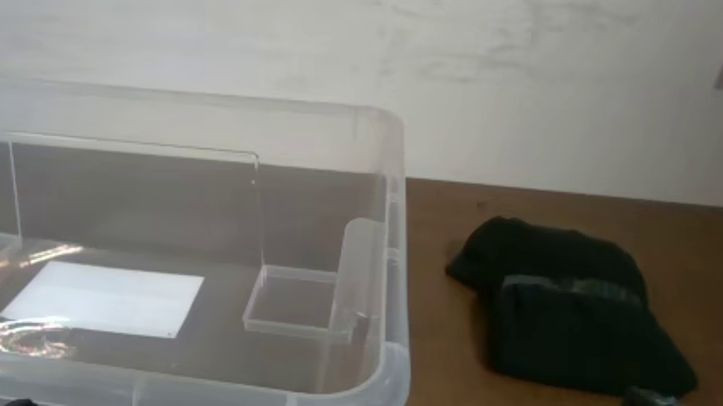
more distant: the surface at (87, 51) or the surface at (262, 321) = surface at (87, 51)
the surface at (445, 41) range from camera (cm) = 57.3
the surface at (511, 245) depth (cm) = 44.0
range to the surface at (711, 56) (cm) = 57.6
